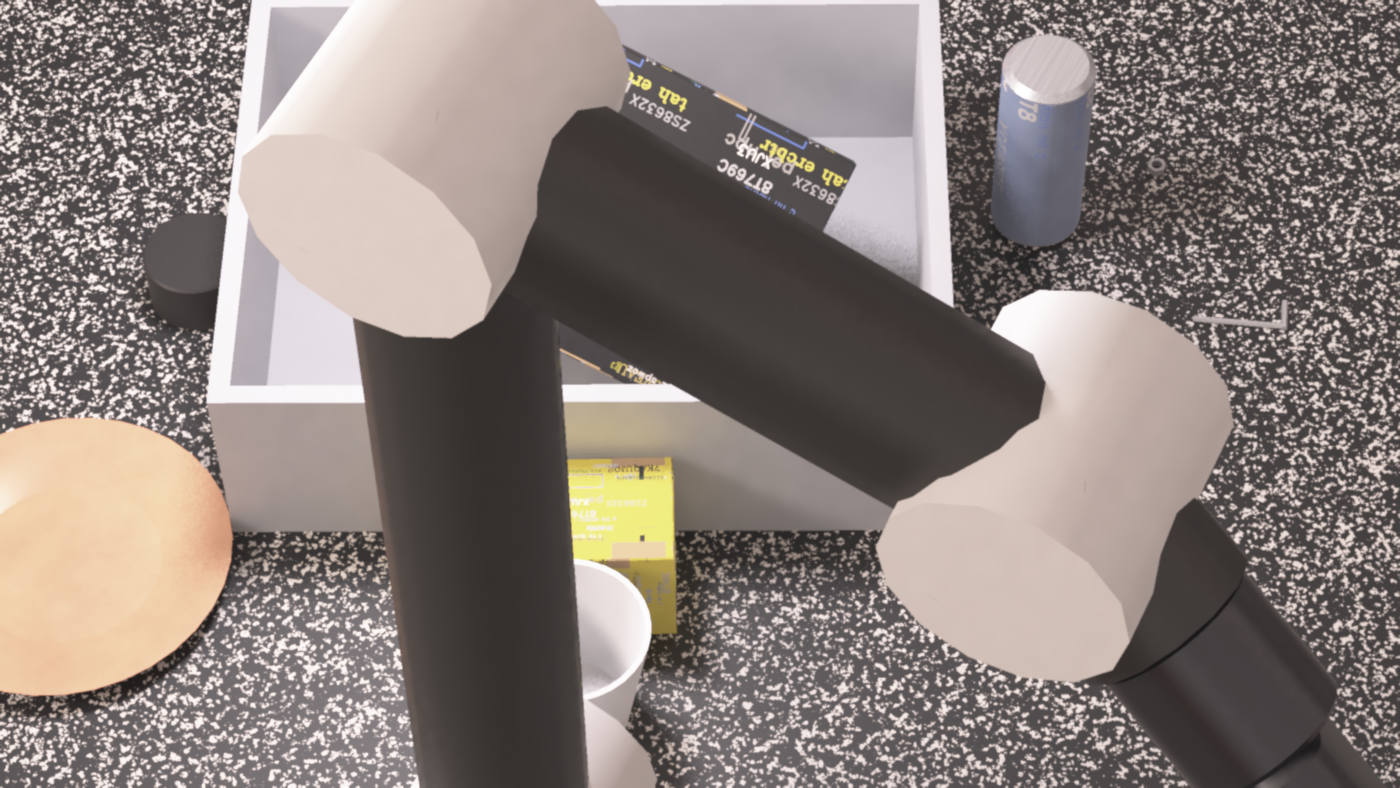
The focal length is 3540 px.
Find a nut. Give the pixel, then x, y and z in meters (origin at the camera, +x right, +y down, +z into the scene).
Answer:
(1156, 163), at (0.275, -0.139, 2.132)

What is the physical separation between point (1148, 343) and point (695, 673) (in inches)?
23.65

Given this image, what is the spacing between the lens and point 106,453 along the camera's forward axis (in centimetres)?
200.0

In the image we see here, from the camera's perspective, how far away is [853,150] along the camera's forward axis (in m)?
2.141

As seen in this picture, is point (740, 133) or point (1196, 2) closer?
point (740, 133)

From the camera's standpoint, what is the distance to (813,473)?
76.07 inches

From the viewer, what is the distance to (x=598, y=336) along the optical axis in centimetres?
132.5

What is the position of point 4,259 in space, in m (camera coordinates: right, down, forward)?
(-0.413, -0.080, 2.101)

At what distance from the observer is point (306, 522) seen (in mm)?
1972

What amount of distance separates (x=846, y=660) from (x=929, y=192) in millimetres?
265

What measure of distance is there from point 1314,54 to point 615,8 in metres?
0.449

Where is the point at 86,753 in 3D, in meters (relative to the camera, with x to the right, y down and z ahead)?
(-0.329, 0.193, 1.893)

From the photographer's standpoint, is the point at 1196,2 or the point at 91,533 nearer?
the point at 91,533

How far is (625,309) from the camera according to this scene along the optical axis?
1.308 m

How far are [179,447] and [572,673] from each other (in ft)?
1.588

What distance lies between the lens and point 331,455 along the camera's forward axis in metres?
1.921

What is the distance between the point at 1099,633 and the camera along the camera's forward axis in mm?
1350

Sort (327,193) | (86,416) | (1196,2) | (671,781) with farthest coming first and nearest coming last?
(1196,2) > (86,416) > (671,781) > (327,193)

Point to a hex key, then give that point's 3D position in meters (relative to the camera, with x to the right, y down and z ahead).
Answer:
[1248,322], at (0.319, -0.042, 2.057)
